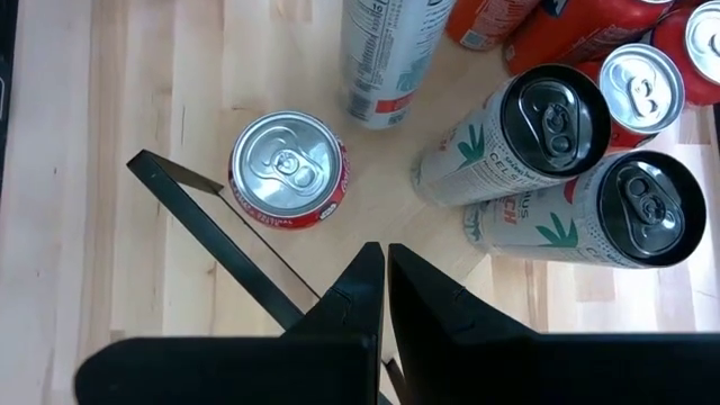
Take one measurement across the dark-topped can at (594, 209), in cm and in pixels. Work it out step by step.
True size ≈ 15.1 cm
Edge pixels: (466, 209), (705, 209)
Size in the image = 705 - 466 = 239 px
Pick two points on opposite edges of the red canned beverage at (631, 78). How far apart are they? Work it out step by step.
True size ≈ 5.6 cm
Edge pixels: (619, 47), (654, 137)
Size in the image = √((654 - 619)² + (137 - 47)²) = 97 px
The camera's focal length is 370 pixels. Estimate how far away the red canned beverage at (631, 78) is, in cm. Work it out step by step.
Depth = focal length · true size / size in the image = 370 · 5.6 / 97 = 21.4 cm
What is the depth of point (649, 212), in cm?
16.7
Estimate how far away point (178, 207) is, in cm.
16.6
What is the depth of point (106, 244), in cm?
32.9
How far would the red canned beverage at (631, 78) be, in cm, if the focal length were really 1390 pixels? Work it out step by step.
Depth = focal length · true size / size in the image = 1390 · 5.6 / 97 = 80.2 cm
